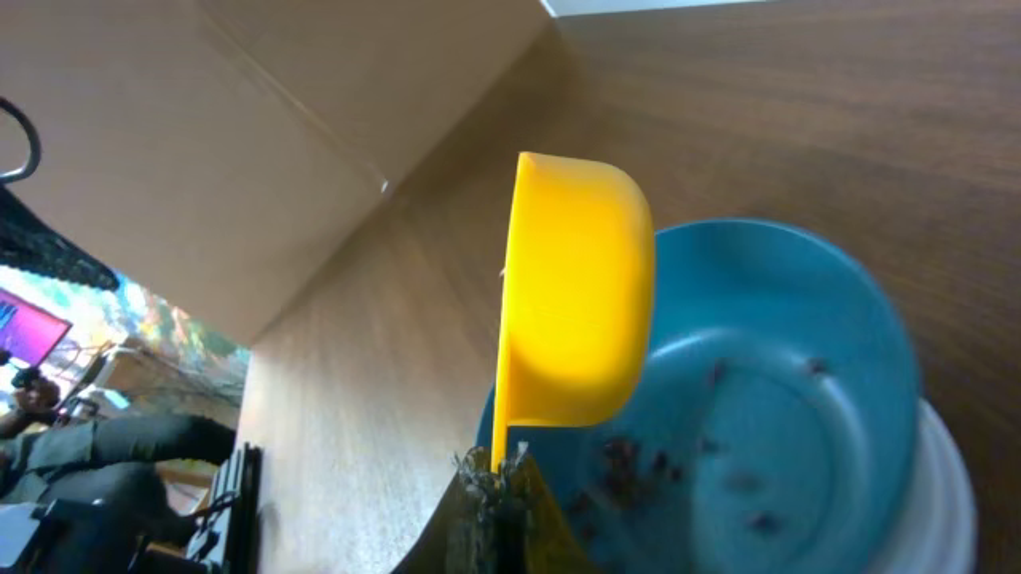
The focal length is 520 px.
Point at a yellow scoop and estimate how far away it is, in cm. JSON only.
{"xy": [576, 319], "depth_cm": 9.6}
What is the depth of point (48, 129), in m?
0.737
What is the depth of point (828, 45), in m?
0.395
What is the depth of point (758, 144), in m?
0.381
